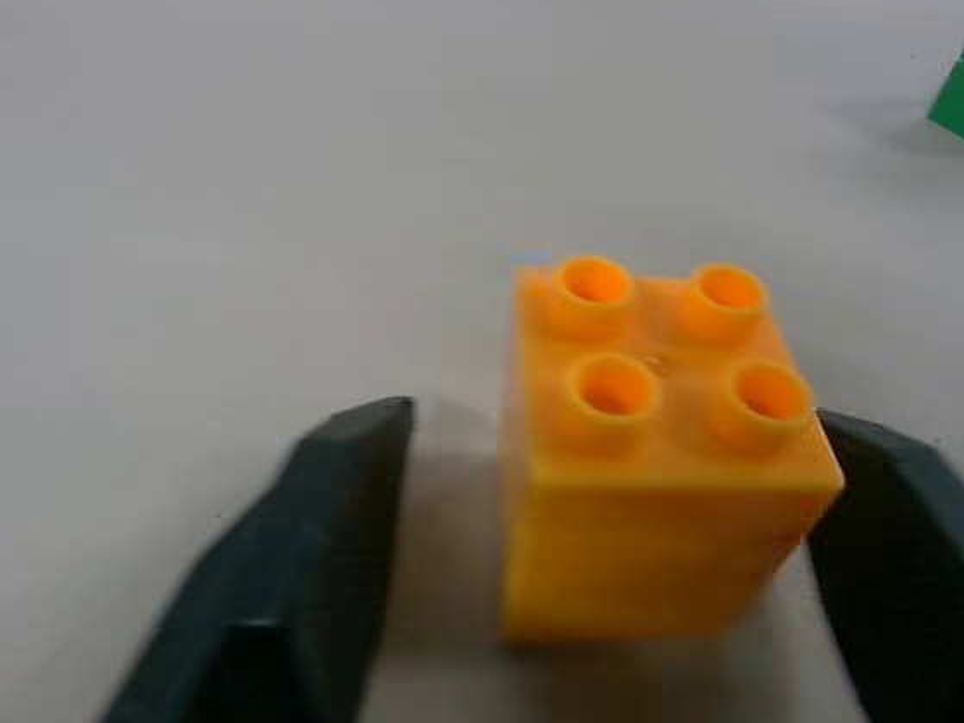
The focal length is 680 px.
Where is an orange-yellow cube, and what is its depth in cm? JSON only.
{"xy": [668, 461], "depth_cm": 7.1}
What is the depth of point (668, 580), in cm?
8.2
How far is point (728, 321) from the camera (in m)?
0.082
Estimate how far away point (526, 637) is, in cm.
8.7
